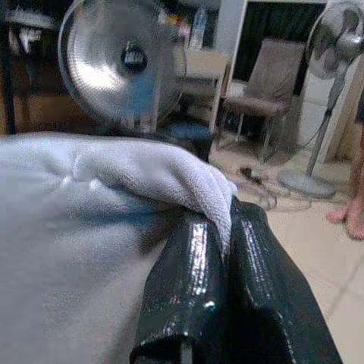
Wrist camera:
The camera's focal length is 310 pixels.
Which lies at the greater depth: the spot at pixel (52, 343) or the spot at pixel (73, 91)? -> the spot at pixel (73, 91)
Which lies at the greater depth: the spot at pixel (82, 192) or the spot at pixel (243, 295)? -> the spot at pixel (82, 192)
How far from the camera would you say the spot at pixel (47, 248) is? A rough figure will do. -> 0.11 m
